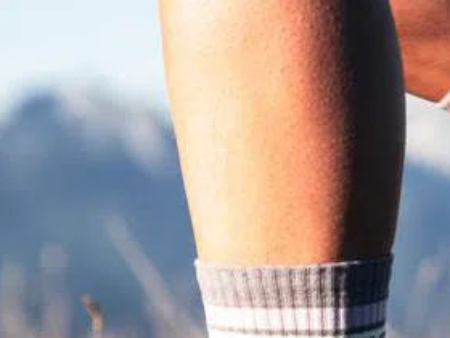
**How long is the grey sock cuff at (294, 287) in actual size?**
close to 3.7 inches

